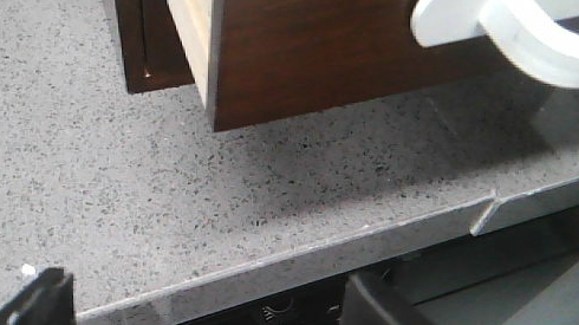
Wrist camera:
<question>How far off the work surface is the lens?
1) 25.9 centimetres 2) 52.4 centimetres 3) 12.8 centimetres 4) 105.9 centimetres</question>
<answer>1</answer>
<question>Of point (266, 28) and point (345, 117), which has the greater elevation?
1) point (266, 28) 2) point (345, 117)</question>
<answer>1</answer>
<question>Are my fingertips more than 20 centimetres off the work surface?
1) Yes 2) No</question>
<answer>2</answer>
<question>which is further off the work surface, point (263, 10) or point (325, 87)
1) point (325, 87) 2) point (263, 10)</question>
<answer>2</answer>
